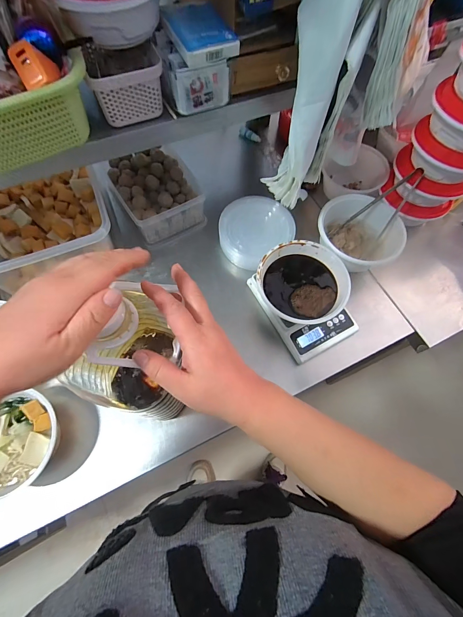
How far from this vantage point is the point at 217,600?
18.8 centimetres

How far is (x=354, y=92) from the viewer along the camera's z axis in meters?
0.537

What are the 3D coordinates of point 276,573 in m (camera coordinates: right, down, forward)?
(0.030, 0.178, 0.194)

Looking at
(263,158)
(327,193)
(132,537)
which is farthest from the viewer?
(263,158)

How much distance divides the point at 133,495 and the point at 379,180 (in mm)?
1479

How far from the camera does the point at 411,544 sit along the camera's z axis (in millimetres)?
232

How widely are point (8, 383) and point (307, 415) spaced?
0.768 ft

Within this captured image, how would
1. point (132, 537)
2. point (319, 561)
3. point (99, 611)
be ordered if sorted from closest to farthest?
1. point (99, 611)
2. point (319, 561)
3. point (132, 537)

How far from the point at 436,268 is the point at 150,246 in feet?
2.466

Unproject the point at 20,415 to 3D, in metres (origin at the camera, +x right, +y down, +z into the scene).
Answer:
(-0.359, 0.181, 0.491)

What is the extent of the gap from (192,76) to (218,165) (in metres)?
0.556

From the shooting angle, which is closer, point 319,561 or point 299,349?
point 319,561

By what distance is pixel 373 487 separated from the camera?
0.811ft

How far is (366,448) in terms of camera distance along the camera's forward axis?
26.4 cm

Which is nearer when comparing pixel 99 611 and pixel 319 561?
pixel 99 611

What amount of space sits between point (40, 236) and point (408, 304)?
0.852m

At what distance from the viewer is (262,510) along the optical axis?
0.253 metres

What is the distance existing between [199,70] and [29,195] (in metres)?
0.511

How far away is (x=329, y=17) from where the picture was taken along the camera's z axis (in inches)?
15.44

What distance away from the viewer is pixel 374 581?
18.5 cm

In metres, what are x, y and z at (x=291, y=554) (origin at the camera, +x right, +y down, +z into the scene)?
(0.043, 0.175, 0.206)

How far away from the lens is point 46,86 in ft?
1.128

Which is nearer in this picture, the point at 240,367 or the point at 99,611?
the point at 99,611
